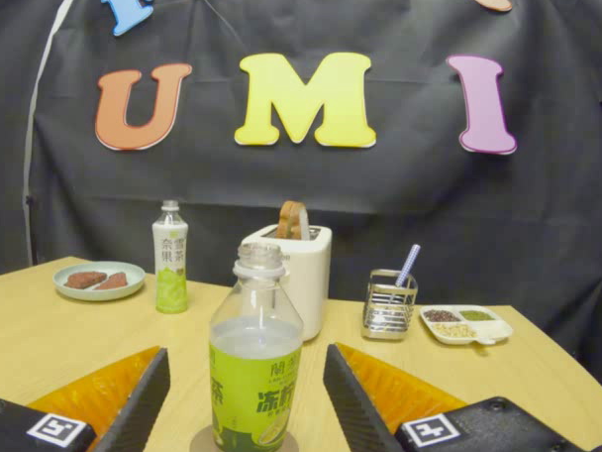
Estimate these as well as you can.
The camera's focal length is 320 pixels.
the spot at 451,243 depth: 0.639 metres
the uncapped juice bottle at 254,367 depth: 0.166 metres
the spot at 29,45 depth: 0.614 metres
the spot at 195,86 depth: 0.696 metres
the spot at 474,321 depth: 0.464 metres
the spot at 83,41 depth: 0.715 metres
